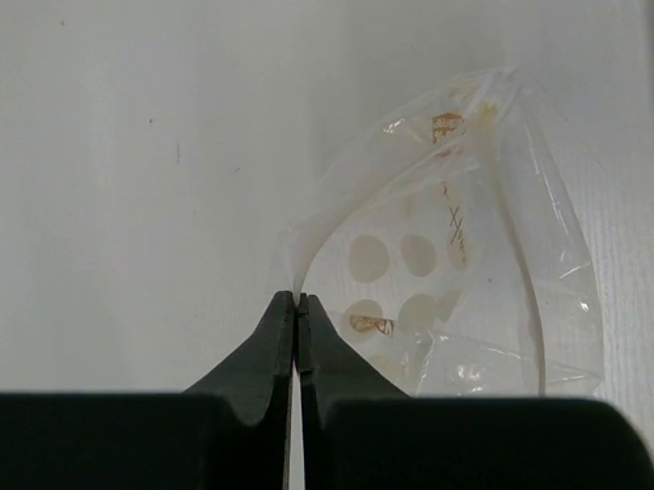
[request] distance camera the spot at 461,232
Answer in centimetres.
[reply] approx. 28.9 centimetres
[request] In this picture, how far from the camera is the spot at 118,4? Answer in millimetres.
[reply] approx. 349 millimetres
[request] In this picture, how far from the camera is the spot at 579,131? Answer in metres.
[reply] approx. 0.269 metres
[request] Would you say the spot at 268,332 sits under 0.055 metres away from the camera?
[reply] nope
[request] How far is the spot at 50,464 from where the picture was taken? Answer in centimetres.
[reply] approx. 3.0 centimetres
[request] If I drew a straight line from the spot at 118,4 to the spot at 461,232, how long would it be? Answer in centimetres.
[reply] approx. 28.1 centimetres
